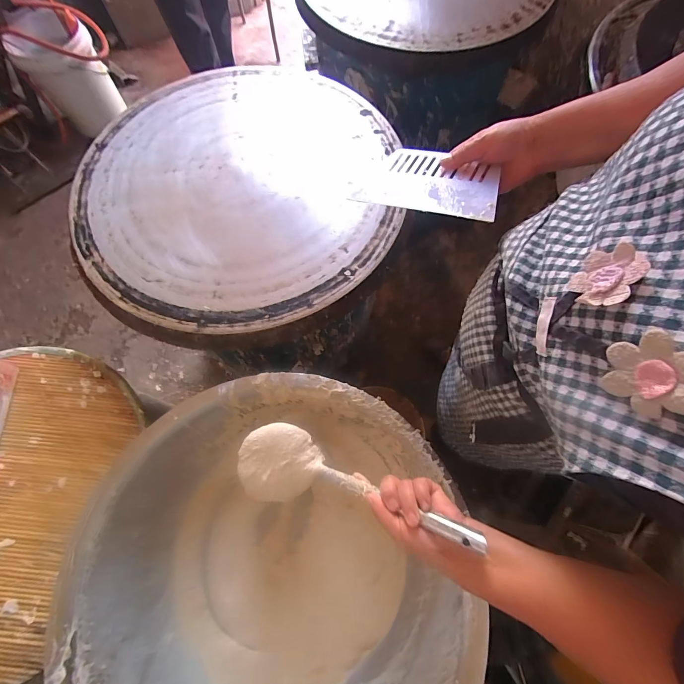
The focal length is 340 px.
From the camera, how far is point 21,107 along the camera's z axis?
1638mm

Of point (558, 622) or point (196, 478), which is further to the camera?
point (196, 478)

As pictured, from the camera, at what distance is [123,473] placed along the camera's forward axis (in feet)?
1.65

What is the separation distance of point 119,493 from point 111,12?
2.61m

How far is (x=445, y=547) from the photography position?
34.5cm

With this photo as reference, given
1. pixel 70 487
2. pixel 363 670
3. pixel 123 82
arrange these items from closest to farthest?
1. pixel 363 670
2. pixel 70 487
3. pixel 123 82

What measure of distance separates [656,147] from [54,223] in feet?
6.73

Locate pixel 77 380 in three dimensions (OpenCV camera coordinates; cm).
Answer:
(-55.5, 8.2, 70.8)

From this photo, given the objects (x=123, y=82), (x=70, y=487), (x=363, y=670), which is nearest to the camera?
(x=363, y=670)

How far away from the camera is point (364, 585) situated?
59.7 cm

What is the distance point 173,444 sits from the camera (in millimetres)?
554

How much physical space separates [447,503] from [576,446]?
211mm

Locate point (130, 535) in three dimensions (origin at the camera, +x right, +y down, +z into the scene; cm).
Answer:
(-32.7, 29.8, 52.2)

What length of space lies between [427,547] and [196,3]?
2000mm

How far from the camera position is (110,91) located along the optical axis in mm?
1673

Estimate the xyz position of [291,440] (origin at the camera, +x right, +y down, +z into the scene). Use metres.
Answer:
(-0.073, 0.142, 0.488)

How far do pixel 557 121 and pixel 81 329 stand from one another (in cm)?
162.3

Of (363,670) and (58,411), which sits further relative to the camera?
(58,411)

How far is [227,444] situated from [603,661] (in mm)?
570

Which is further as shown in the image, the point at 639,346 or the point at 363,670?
the point at 363,670

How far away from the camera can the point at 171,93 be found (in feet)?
2.42

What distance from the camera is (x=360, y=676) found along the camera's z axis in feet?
1.74

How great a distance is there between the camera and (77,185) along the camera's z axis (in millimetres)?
653
